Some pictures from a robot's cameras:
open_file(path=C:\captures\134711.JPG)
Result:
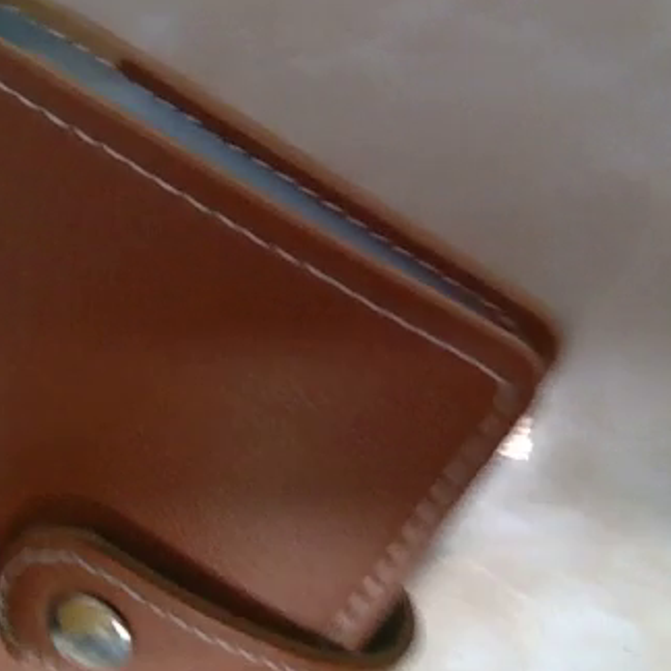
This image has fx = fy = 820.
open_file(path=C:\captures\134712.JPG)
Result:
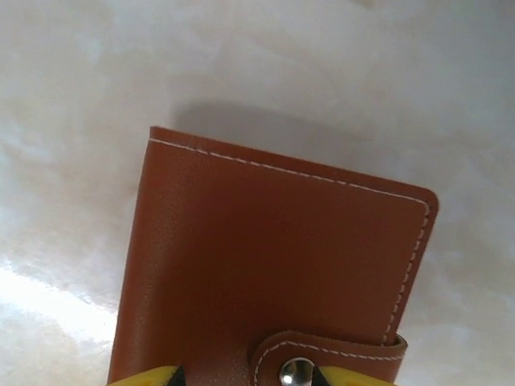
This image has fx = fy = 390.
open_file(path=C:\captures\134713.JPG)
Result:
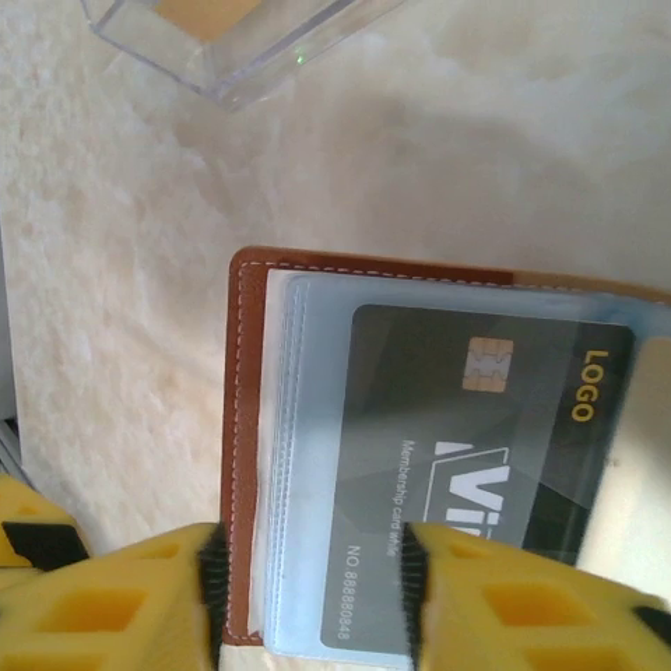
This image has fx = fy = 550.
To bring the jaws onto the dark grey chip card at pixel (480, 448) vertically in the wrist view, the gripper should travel 0.006 m up.
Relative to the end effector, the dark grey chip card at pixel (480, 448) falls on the right.
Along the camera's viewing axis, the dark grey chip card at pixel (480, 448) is 0.108 m out.
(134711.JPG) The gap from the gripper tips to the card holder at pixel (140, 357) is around 0.039 m.
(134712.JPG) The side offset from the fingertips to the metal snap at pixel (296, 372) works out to 0.012 m right.
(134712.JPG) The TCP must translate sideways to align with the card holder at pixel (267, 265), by 0.004 m right.
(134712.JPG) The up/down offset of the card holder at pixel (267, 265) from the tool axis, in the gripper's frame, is 0.026 m up.
